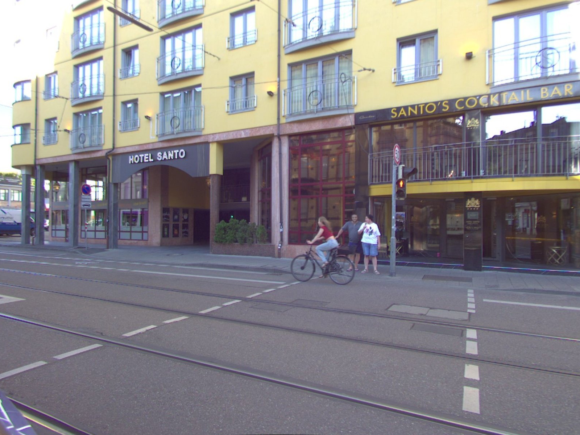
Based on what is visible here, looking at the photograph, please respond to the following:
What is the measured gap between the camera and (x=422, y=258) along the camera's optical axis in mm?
13670

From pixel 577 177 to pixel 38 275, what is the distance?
1533cm

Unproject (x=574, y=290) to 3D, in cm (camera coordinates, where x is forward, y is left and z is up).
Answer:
(827, -636, -159)

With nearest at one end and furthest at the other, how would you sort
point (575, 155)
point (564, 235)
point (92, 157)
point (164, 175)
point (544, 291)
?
point (544, 291), point (575, 155), point (564, 235), point (92, 157), point (164, 175)

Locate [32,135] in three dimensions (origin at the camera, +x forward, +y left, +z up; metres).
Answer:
(22.55, 16.41, 5.05)

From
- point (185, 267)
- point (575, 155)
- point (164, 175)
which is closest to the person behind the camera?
point (575, 155)

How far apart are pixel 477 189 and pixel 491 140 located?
189 centimetres

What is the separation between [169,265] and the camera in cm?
1369

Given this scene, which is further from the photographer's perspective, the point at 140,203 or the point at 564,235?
the point at 140,203

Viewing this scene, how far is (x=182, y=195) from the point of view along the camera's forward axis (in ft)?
75.8

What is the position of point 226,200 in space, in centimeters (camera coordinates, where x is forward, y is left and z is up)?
(2394, 426, 110)

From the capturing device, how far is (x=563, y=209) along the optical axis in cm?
1632

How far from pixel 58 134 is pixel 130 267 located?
1347 cm

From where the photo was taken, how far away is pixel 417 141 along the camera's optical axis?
40.8 ft

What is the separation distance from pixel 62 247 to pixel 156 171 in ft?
23.1

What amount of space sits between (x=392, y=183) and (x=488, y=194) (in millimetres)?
3542

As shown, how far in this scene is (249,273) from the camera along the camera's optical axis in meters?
11.5

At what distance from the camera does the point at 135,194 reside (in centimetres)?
2260

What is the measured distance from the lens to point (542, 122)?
10877mm

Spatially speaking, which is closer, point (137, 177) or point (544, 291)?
point (544, 291)

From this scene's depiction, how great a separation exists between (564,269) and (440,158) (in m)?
4.67

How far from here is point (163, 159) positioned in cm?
1743

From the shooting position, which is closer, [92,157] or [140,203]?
[92,157]
